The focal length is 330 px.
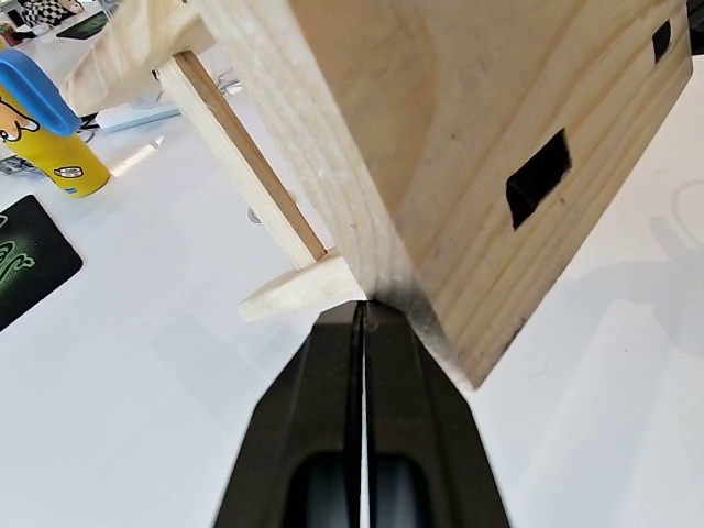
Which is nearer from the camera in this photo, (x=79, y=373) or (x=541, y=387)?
(x=541, y=387)

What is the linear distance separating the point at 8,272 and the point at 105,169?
0.641 ft

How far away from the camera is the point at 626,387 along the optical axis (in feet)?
0.749

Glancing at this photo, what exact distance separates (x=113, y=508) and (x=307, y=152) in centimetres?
30.6

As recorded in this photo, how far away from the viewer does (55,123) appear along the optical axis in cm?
42.2

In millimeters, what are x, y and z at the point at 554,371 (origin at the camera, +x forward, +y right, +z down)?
(243, 142, 60)

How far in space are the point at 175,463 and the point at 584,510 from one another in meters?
0.279

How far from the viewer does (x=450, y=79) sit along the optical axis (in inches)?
3.22

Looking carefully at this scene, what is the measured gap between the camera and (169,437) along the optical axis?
0.877 feet

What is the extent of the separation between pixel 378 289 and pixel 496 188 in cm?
4.4

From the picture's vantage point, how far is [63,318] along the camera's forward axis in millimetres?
366

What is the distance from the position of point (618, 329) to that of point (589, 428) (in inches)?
3.24

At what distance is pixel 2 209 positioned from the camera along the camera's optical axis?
1.751ft

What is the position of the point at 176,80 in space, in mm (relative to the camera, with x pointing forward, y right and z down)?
(129, -71, -80)

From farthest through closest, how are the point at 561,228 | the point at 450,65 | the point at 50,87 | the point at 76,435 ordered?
1. the point at 50,87
2. the point at 76,435
3. the point at 561,228
4. the point at 450,65

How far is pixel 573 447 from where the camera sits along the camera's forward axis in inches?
8.45

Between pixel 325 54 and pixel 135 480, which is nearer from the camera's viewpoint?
pixel 325 54

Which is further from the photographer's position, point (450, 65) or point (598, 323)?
point (598, 323)

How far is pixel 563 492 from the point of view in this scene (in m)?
0.203

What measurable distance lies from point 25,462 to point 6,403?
3.11 inches

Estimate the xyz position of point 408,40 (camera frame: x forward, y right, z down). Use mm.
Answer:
(75, 11, -55)

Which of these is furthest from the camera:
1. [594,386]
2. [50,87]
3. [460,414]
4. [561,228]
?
[50,87]

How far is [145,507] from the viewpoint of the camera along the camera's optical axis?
9.47 inches
